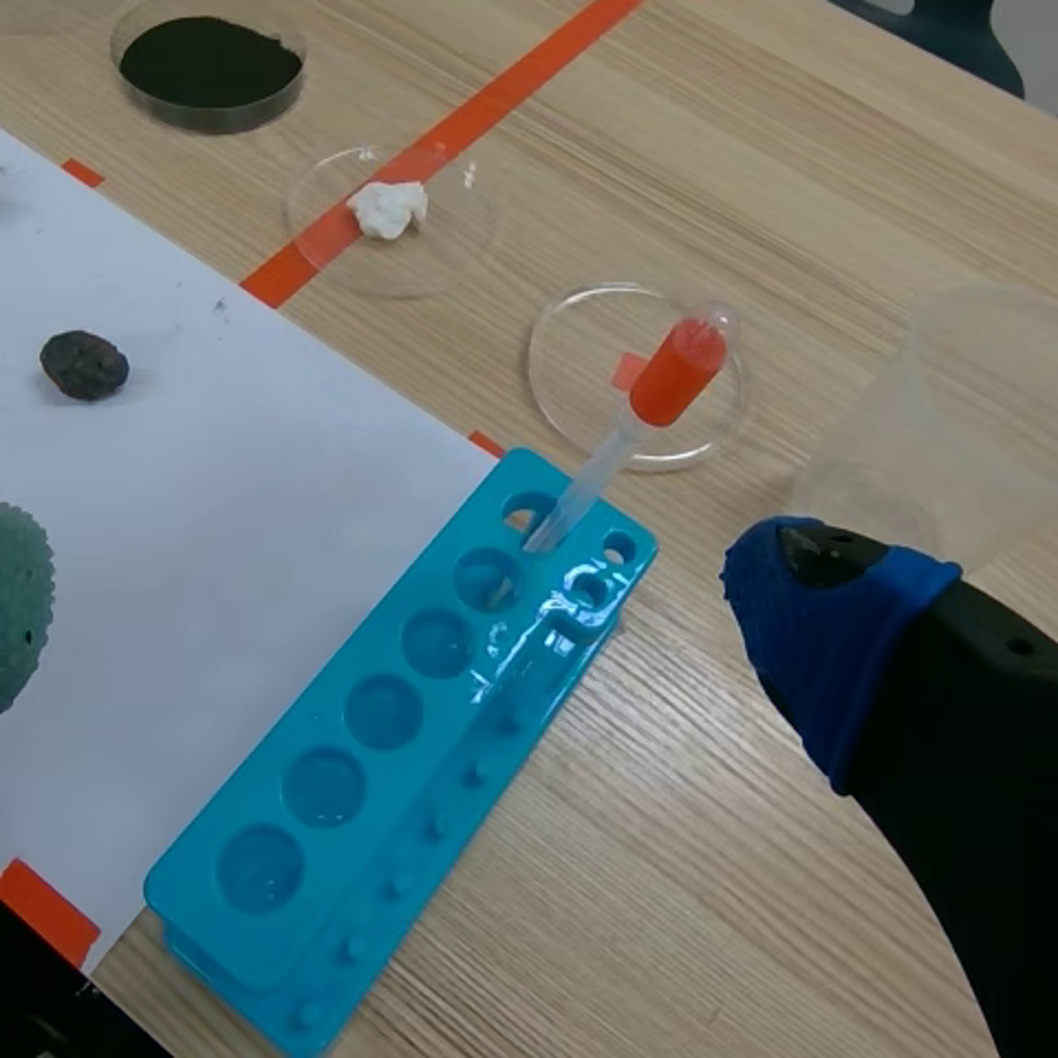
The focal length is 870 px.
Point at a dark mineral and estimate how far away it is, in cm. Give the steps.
Pixel: (89, 369)
Edge pixels: (55, 335), (111, 391)
Size in the image = √((111 − 55)² + (391 − 335)²) = 79 px
Real size ≈ 2.7 cm
Distance from the camera = focal length × real size ÷ size in the image = 870 × 2.7 ÷ 79 = 29.7 cm
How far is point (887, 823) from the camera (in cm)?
9.1
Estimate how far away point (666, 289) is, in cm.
37.5
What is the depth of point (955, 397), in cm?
29.4
